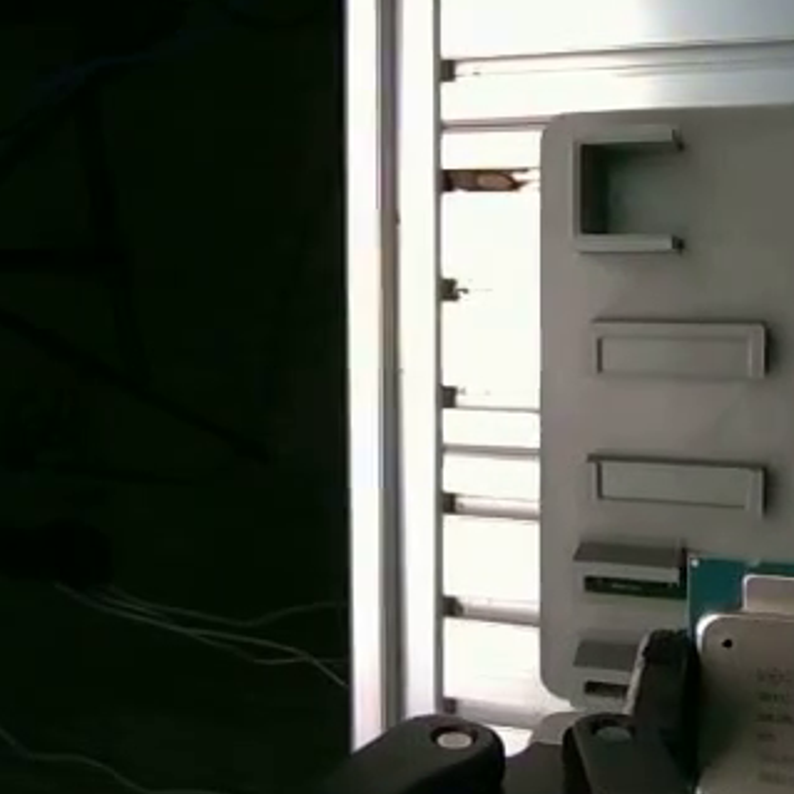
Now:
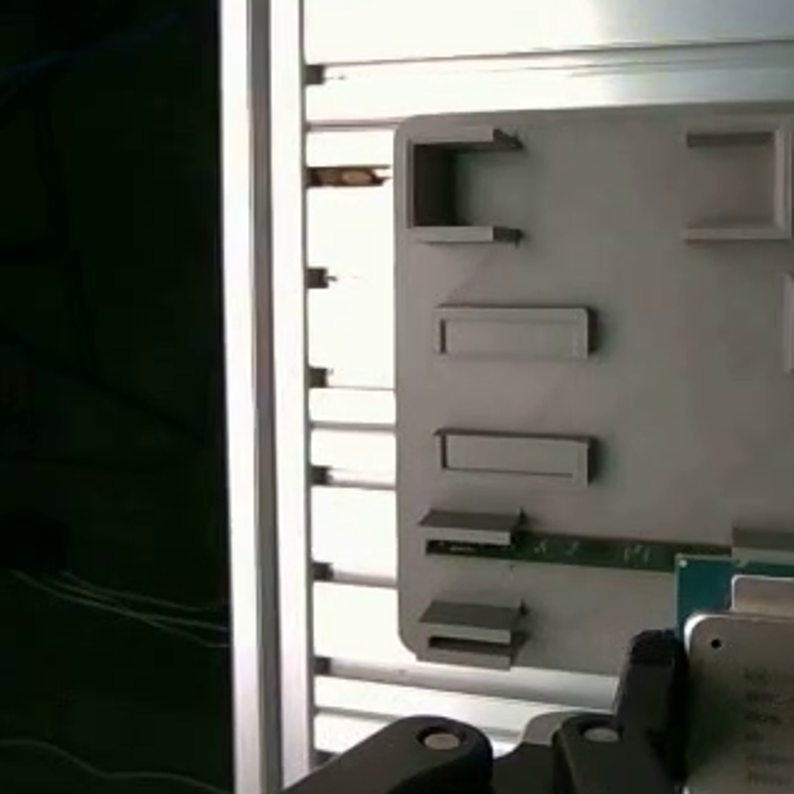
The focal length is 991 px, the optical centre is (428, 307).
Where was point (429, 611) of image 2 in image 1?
[581, 653]
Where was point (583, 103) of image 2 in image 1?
[759, 100]
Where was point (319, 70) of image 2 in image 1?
[452, 66]
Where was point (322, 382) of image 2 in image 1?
[452, 401]
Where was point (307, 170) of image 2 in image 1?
[440, 173]
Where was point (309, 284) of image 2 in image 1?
[442, 297]
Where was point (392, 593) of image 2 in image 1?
[532, 631]
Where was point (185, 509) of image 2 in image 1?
[233, 522]
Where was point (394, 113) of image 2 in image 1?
[538, 111]
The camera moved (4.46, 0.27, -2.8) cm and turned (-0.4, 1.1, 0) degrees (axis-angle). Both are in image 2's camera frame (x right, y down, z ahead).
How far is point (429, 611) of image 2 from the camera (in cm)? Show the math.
Match in image 1: (581, 653)
Lens distortion: small
With the camera's turn undone = (581, 653) rotated by (0.4, -1.1, 0) degrees = (561, 644)
Disparity in x = 561 − 429 = 132 px
Pixels from centre = 561 − 428 = 133 px
Depth = (focal length × move right − pixels from centre × move ahead) ÷ disparity = (991 × 4.46 − 133 × (-2.8)) ÷ 132 = (4419.86 − (-372.4)) ÷ 132 = 4792.26 ÷ 132 = 36.3 cm
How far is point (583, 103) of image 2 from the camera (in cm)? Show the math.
Match in image 1: (759, 100)
Lens distortion: small
With the camera's turn undone = (759, 100) rotated by (0.4, -1.1, 0) degrees = (738, 94)
Disparity in x = 738 − 583 = 155 px
Pixels from centre = 738 − 428 = 310 px
Depth = (focal length × move right − pixels from centre × move ahead) ÷ disparity = (991 × 4.46 − 310 × (-2.8)) ÷ 155 = (4419.86 − (-868)) ÷ 155 = 5287.86 ÷ 155 = 34.1 cm
